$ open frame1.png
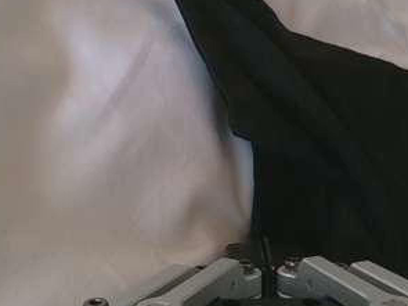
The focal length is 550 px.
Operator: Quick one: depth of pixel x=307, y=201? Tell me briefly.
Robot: 25.6 cm or so.
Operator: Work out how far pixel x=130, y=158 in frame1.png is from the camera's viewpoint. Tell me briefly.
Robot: Pixel x=130, y=158 in frame1.png sits about 18.5 cm away.
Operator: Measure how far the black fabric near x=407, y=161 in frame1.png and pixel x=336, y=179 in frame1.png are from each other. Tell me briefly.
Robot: approx 7.0 cm
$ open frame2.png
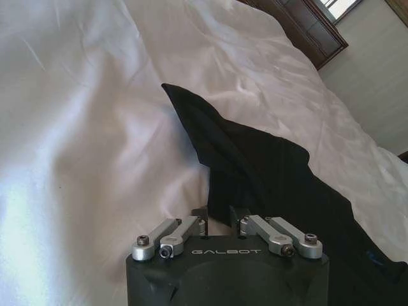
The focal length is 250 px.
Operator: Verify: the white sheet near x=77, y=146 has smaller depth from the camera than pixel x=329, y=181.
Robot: Yep.
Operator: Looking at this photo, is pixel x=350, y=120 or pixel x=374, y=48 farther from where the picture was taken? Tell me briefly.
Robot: Pixel x=374, y=48 is further.
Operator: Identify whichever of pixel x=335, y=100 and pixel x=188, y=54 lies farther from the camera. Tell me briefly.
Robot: Pixel x=335, y=100 is further away.
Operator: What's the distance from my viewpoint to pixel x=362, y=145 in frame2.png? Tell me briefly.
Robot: Maybe 95.6 cm.
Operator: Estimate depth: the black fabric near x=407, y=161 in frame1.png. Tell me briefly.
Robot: It's 31.2 cm away.
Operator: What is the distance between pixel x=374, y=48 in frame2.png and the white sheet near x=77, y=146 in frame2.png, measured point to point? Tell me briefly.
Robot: About 354.1 cm, straight-line.
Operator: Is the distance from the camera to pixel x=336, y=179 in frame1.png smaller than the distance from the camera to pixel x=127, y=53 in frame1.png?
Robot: Nope.
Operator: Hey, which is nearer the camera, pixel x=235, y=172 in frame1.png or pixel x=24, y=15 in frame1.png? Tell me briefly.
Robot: I'd say pixel x=24, y=15 in frame1.png.
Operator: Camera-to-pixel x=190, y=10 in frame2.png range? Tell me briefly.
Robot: The camera is 48.3 cm from pixel x=190, y=10 in frame2.png.
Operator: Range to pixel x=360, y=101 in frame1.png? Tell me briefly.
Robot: The camera is 30.3 cm from pixel x=360, y=101 in frame1.png.
